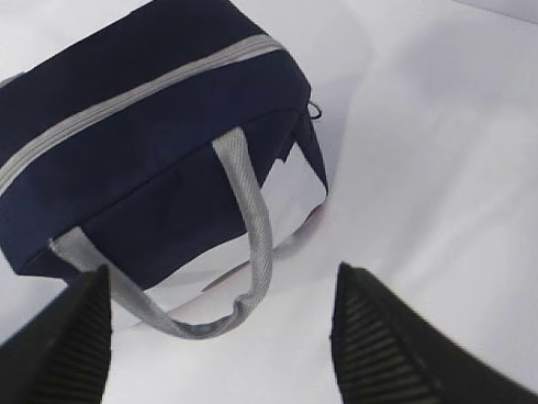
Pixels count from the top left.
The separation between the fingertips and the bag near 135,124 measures 21.8 centimeters.
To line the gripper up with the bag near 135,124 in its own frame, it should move 4.6 centimeters left and 2.4 centimeters down.
